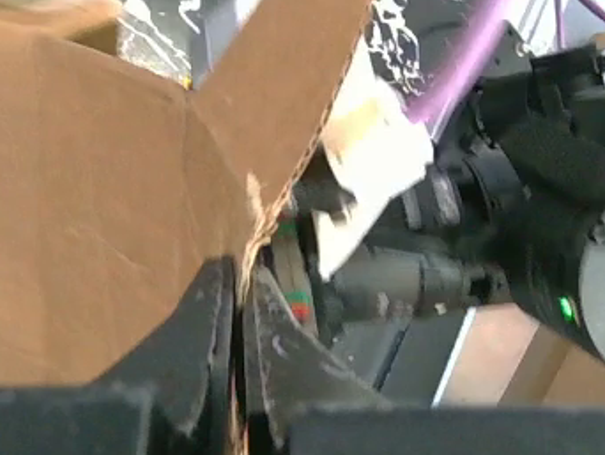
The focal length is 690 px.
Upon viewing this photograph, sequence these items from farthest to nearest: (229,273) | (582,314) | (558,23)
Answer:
(558,23), (582,314), (229,273)

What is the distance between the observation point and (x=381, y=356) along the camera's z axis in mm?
567

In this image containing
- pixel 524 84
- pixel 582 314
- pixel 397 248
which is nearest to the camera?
pixel 582 314

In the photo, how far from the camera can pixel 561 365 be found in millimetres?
610

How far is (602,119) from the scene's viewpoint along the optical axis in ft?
0.83

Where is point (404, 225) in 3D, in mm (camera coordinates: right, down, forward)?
(34, -1, 237)

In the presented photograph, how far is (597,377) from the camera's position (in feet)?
1.91

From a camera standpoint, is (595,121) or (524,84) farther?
(524,84)

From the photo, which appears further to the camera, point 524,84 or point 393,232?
point 524,84

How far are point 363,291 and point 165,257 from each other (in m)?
0.09

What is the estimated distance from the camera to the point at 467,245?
237 millimetres

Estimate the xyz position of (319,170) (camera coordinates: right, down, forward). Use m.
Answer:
(0.004, -0.014, 0.169)

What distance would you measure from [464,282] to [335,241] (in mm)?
62

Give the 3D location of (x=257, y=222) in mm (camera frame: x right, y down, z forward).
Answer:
(-9, -1, 129)

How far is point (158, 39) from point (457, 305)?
30.5cm

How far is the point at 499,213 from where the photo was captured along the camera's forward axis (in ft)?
0.77

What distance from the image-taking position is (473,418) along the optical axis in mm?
39

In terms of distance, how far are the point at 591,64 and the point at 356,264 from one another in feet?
1.01

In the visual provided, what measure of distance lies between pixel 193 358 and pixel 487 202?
0.17 metres

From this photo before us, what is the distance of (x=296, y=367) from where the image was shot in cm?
8.8

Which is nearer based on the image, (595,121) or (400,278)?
(400,278)

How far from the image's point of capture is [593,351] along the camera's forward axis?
0.18 meters

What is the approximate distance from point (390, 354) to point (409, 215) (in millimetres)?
353
